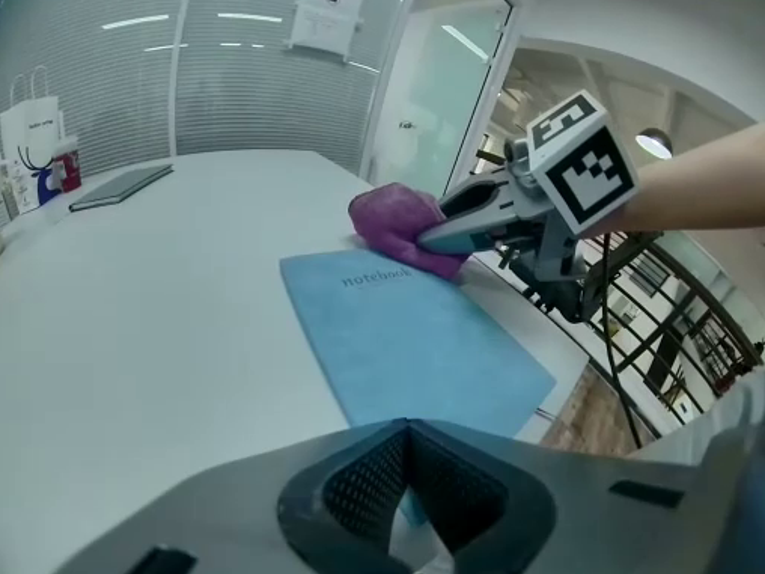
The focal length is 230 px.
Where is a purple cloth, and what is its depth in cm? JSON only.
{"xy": [387, 216], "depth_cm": 21.3}
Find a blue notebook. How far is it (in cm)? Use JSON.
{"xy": [401, 344], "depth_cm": 15.5}
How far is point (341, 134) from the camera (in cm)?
116.8
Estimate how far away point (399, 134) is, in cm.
218.2
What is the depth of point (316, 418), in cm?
10.7
